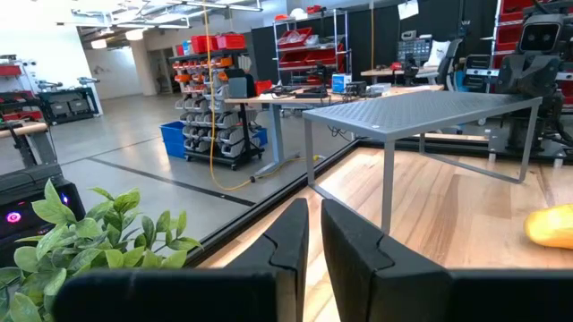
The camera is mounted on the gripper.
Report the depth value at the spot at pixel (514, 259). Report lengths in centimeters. Looks like 33.3 centimeters.
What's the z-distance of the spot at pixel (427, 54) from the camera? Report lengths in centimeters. Roughly 415.4 centimeters.
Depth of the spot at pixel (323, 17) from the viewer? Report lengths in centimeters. Looks like 481.5 centimeters.
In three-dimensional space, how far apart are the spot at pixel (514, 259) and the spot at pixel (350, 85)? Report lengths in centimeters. I'd say 199.5 centimeters.
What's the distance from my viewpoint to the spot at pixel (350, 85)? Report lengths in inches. The spot at pixel (350, 85) sits about 86.2 inches away.
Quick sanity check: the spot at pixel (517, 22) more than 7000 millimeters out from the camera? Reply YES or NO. NO
